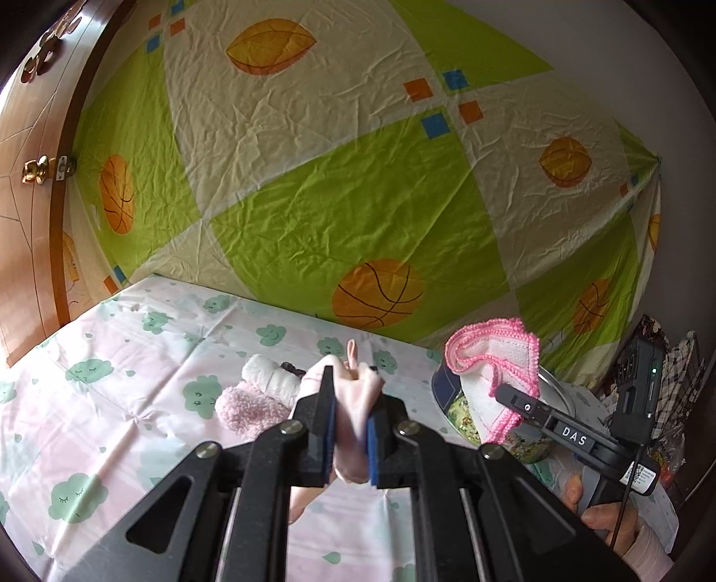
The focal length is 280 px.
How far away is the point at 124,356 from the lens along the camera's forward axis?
25.0 cm

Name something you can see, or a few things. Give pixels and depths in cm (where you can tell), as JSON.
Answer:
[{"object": "basketball-patterned quilt", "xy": [358, 178], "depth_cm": 37.0}, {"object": "brass knob", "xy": [35, 170]}, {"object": "wooden door", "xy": [22, 201]}, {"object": "bed sheet", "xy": [112, 403]}]

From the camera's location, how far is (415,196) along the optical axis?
1.252 ft

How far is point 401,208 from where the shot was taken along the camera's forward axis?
0.389 meters

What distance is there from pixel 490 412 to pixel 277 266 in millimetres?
366

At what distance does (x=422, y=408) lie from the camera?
1.172 feet

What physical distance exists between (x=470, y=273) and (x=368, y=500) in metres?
0.383

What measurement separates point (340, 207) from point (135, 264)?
44.6cm

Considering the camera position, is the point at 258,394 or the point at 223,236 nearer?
the point at 258,394

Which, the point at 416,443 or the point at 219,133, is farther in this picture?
the point at 219,133

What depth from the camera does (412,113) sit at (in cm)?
32.9

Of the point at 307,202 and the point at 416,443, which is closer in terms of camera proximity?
the point at 416,443

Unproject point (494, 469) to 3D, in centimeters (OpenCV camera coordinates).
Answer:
(3.8, 4.3, 5.5)

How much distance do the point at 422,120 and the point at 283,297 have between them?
37.3 cm

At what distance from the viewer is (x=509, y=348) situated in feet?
0.708

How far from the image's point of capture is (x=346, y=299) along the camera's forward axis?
0.462 m

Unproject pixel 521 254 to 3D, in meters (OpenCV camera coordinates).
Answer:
(0.316, -0.096, 0.426)

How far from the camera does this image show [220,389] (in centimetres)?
27.4
